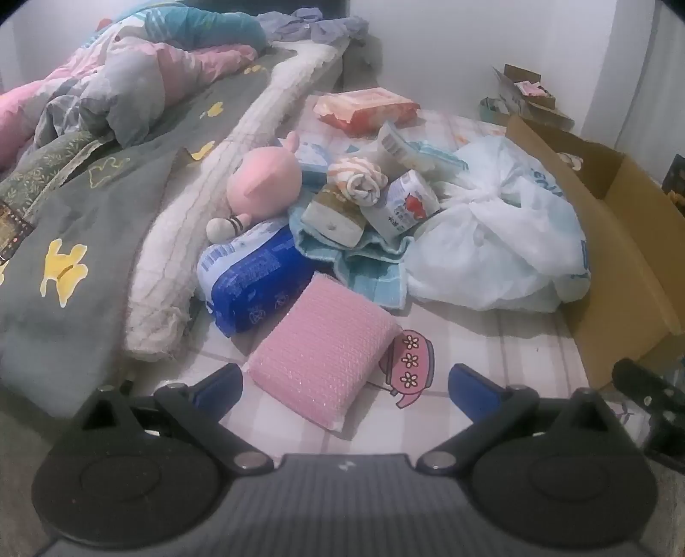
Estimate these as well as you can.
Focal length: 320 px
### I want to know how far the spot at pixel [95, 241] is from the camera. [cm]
24.2

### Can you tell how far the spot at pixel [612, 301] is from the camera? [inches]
8.9

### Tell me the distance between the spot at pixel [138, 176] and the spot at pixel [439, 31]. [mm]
1929

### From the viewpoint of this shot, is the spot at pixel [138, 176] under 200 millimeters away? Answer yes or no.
no

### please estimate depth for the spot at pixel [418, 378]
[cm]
25.7

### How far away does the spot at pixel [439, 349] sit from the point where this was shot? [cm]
27.5

